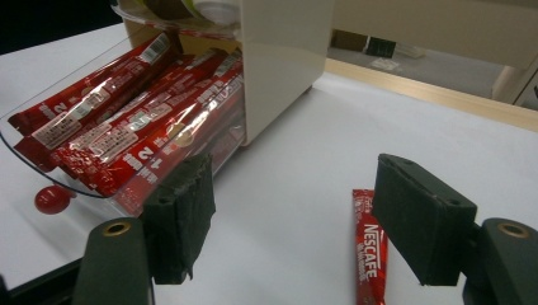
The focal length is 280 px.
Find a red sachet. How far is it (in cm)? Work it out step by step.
Position in the image: (371, 237)
Edge pixels: (356, 247), (386, 246)
Size in pixels = √((386 - 356)² + (247 - 246)²) = 30 px
Physical size ≈ 1.7 cm
Distance = focal length × physical size / size in pixels = 280 × 1.7 / 30 = 15.9 cm
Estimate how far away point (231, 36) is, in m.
0.17
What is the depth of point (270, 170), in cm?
23.2
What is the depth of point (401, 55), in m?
2.09
